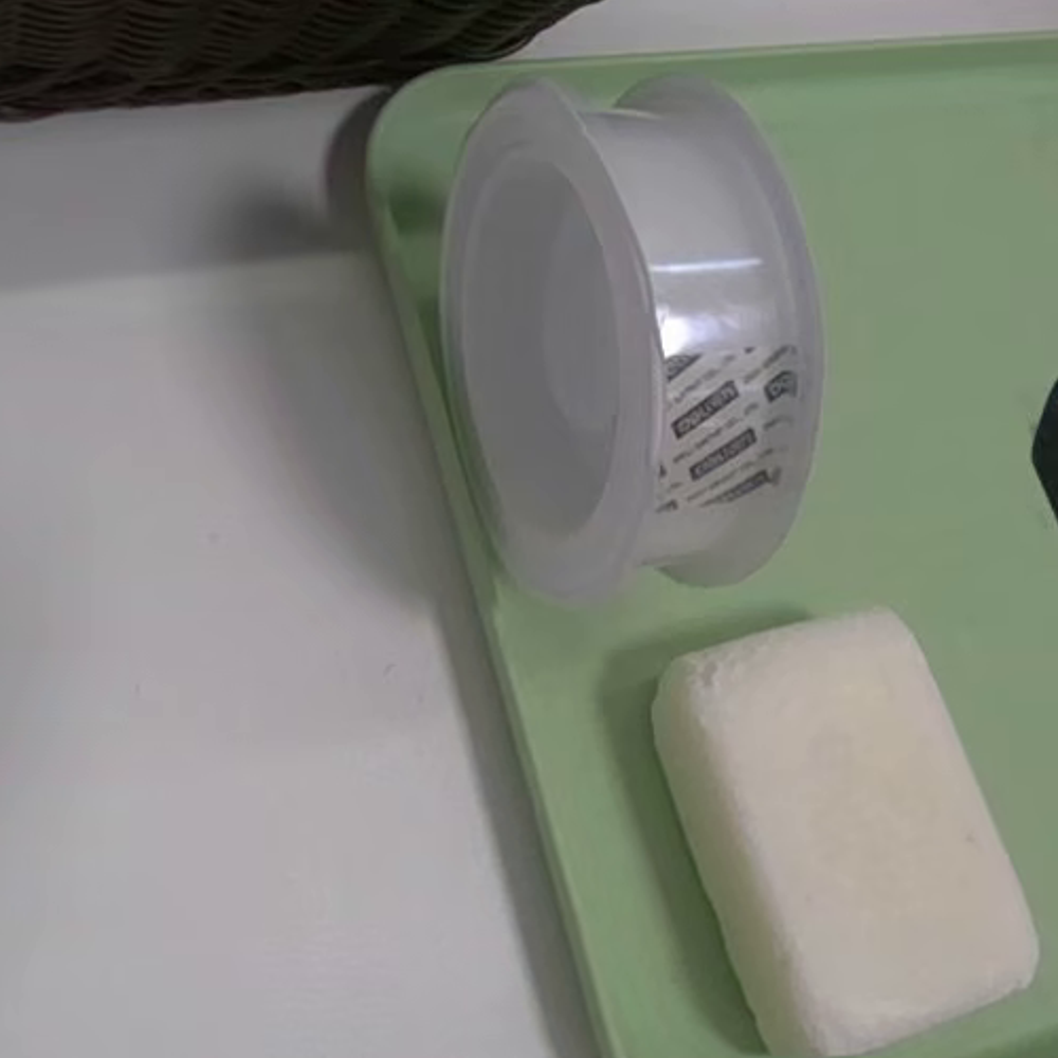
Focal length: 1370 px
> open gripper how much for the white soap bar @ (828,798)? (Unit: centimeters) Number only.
6.2
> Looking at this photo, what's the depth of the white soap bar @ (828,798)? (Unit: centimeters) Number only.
28.3
